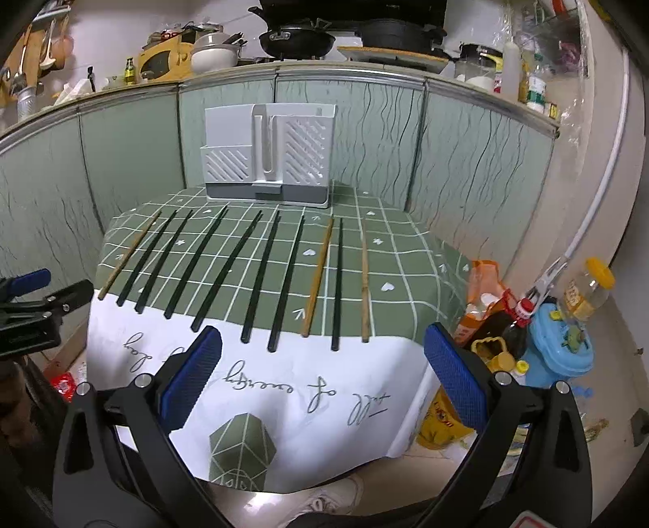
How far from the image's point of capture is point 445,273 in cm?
32.5

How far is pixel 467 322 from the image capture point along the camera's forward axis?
50.4 centimetres

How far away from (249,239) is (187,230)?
11.2 cm

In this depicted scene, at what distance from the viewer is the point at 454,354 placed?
3.28 inches

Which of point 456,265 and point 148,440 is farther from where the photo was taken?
point 456,265

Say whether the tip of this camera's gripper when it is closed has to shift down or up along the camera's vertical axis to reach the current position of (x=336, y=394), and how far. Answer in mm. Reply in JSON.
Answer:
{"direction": "down", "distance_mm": 69}

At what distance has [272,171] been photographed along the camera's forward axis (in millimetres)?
408

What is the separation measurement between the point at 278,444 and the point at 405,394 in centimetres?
14.0

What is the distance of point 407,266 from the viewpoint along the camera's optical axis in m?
0.319

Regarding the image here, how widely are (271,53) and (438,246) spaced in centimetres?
101.6

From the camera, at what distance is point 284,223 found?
15.16 inches

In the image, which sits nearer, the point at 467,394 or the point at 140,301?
the point at 467,394

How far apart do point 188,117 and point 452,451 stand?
1388 millimetres

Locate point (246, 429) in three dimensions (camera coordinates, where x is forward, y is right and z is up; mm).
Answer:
(141, -54, -119)

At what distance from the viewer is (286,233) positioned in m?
0.360

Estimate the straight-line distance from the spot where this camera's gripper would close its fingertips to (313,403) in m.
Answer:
0.083

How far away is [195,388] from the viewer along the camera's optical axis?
0.077 metres

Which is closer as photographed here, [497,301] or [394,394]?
[394,394]

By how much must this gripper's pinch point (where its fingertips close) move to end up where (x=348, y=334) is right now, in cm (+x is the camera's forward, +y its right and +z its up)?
(9.8, 2.4, -3.4)

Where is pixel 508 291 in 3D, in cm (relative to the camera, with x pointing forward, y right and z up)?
(48.3, 45.5, -7.6)

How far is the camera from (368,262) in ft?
1.059

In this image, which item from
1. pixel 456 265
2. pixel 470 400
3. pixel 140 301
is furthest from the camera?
pixel 456 265

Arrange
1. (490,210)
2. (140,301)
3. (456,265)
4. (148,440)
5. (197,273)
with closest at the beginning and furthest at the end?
(148,440) → (140,301) → (197,273) → (456,265) → (490,210)

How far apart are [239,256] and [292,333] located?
13.7 centimetres

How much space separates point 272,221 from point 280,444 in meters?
0.320

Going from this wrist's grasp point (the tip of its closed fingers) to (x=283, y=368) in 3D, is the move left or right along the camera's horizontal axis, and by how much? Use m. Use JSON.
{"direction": "left", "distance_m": 0.033}

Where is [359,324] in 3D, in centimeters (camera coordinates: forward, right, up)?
(23.9, 3.7, -6.4)
